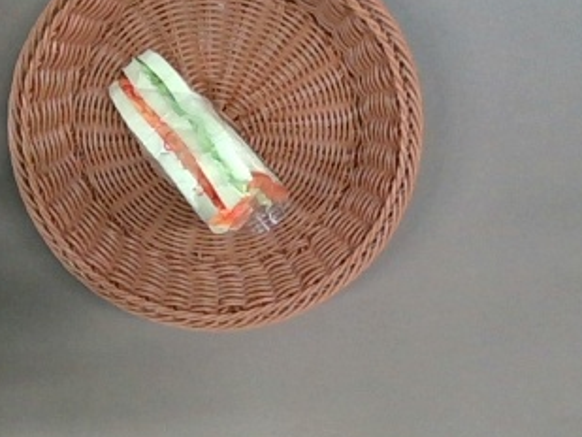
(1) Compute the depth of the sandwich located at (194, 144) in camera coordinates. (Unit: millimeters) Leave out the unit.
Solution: 473
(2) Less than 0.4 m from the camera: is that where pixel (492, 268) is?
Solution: no
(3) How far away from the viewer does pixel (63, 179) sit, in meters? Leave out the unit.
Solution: 0.545
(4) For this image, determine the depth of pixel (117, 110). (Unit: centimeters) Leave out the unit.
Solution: 51.2
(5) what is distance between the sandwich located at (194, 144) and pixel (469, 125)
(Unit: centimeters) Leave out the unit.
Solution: 22.9
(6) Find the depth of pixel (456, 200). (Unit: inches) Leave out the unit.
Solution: 23.6
